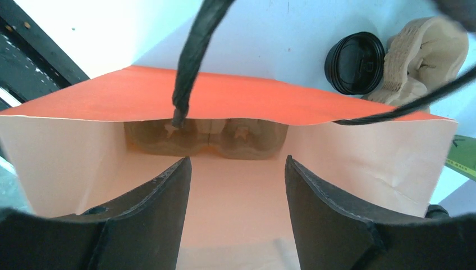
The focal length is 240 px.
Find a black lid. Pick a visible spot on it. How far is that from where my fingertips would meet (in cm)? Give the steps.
Where the fingertips would meet: at (237, 162), depth ≈ 14.9 cm
Black lid: at (354, 60), depth ≈ 37.5 cm
Ahead = object depth − fingertip depth = 37.5 − 14.9 = 22.6 cm
Right of the fingertips ≈ 18.0 cm
Down from the fingertips ≈ -13.3 cm
Total distance = √(ahead² + right² + down²) = √(22.6² + 18.0² + (-13.3)²) = 31.8 cm
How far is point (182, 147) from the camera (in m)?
0.341
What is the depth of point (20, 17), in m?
0.279
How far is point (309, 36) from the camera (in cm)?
36.8
